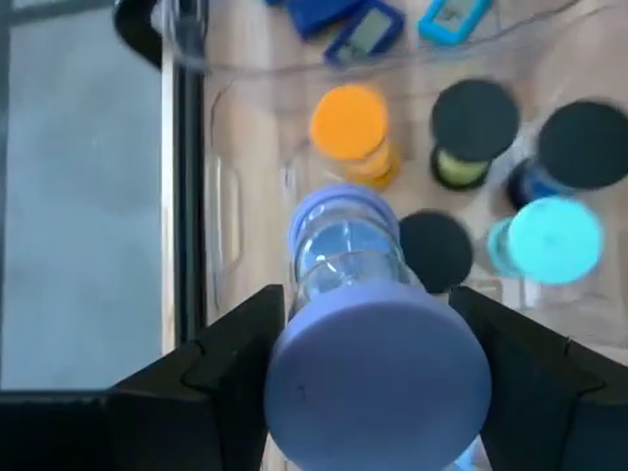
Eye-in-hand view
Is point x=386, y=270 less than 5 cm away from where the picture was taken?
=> Nope.
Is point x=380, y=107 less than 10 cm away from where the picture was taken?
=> Nope.
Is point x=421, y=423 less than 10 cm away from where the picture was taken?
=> Yep.
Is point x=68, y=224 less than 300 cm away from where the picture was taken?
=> Yep.
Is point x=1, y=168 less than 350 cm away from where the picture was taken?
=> Yep.
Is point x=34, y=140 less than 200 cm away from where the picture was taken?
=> Yep.
